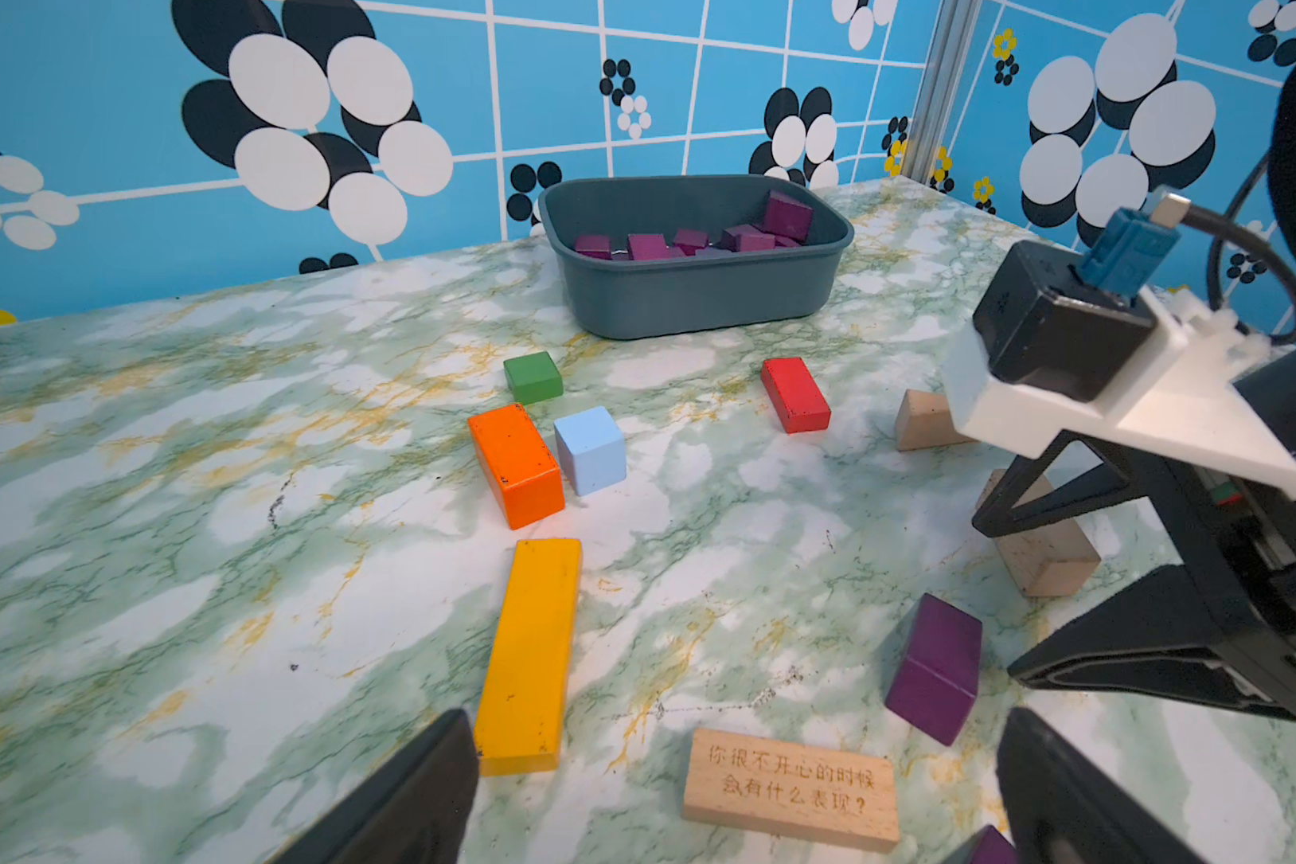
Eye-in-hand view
If the purple rectangular bar at (655, 241) should be pushed toward the purple cube at (931, 696), do the fingers go on its right or left side in the camera image?

left

Answer false or true: the purple cube at (931, 696) is to the left of the purple rectangular bar at (655, 241).

false

If the two were slid sideways, each keeping its distance from the camera, until they overlapped in the picture, which of the purple cube at (931, 696) or the red block at (793, 391) would be on top?

the purple cube

For which would a laser rangefinder at the camera measure a longer light flight time: the purple rectangular bar at (655, 241) or the purple cube at (931, 696)?

the purple rectangular bar

